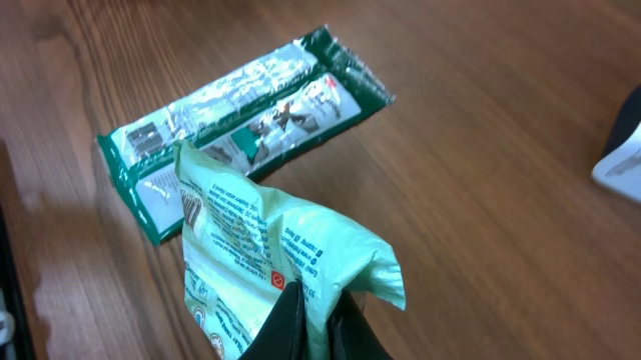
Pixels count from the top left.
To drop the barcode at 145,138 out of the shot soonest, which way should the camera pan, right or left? right
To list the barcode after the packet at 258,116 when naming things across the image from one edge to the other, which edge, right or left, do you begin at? right
